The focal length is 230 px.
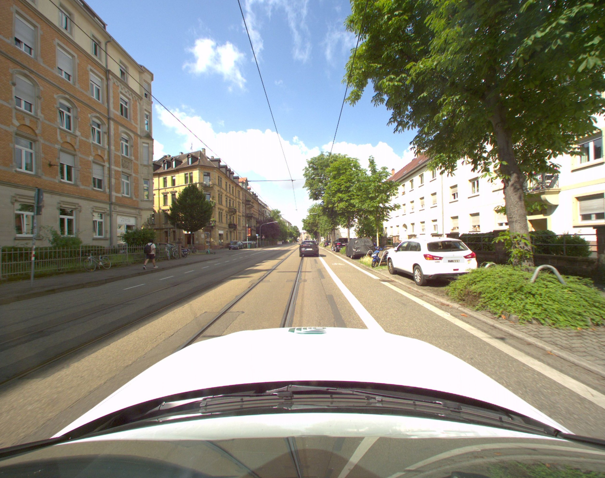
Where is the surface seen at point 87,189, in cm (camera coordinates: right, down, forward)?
(-1723, -392, 1881)

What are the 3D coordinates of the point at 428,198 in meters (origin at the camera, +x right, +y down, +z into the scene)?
(15.00, -4.75, 27.35)

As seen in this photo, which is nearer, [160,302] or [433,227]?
[160,302]

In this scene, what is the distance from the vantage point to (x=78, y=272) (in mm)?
11682

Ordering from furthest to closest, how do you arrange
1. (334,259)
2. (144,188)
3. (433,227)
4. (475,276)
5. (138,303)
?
1. (433,227)
2. (144,188)
3. (334,259)
4. (138,303)
5. (475,276)

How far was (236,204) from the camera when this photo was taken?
189ft

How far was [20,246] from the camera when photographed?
14310 millimetres

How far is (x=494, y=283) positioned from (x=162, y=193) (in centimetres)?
5356

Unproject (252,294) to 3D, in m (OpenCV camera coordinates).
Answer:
(-1.43, 1.57, 6.65)

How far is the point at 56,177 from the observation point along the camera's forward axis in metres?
16.5

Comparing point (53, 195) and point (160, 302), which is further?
point (53, 195)

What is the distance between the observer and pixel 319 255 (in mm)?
22264

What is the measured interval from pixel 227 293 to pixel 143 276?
742cm

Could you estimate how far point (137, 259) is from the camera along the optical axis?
52.6ft

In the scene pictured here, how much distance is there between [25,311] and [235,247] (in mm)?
37862

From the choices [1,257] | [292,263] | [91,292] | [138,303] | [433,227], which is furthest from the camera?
[433,227]

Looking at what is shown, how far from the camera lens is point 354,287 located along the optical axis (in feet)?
25.2

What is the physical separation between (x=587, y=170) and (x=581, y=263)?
8.75 metres

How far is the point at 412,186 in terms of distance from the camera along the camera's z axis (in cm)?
3196

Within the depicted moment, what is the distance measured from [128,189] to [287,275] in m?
22.1

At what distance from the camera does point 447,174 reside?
817cm

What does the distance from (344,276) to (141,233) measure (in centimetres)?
1806

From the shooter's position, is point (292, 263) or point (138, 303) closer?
point (138, 303)
